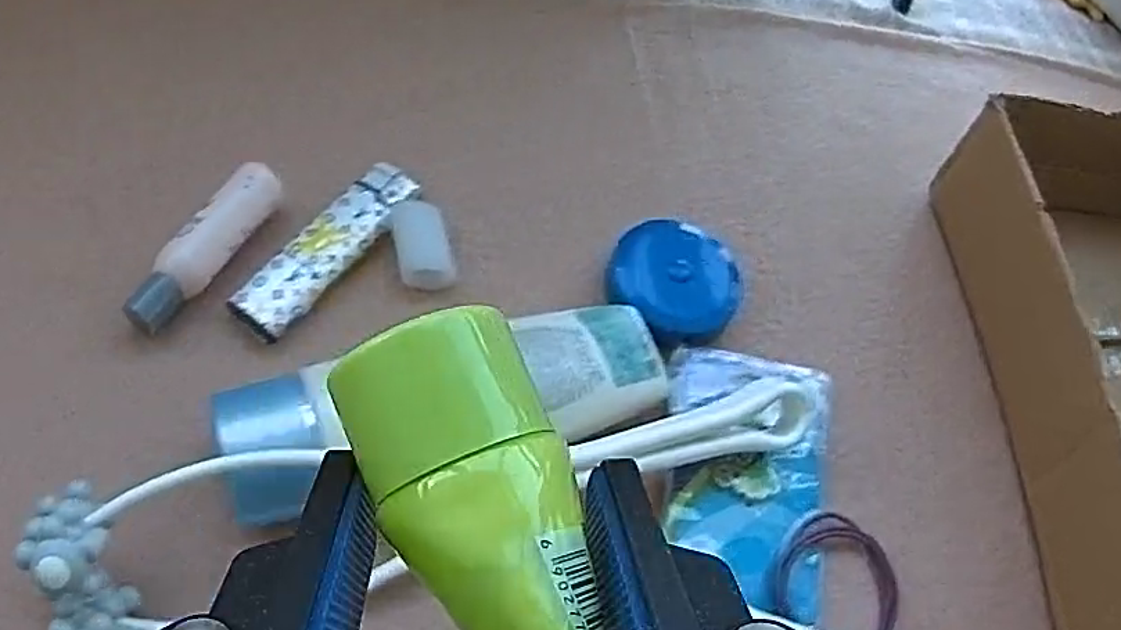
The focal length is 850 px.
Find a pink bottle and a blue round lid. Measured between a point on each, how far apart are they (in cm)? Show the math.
Pink bottle: at (212, 237), depth ≈ 28.5 cm
Blue round lid: at (676, 279), depth ≈ 30.2 cm
Offset across the image ≈ 16.4 cm
Depth offset = 30.2 − 28.5 = 1.7 cm
Total distance = √(offset across the image² + depth offset²) = √(16.4² + 1.7²) = 16.5 cm
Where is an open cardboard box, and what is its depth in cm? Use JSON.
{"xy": [988, 195], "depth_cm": 31.0}
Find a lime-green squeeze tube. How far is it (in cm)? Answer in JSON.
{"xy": [462, 417], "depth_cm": 11.1}
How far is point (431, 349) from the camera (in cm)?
11.5
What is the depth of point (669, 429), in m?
0.25
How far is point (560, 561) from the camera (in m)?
0.10
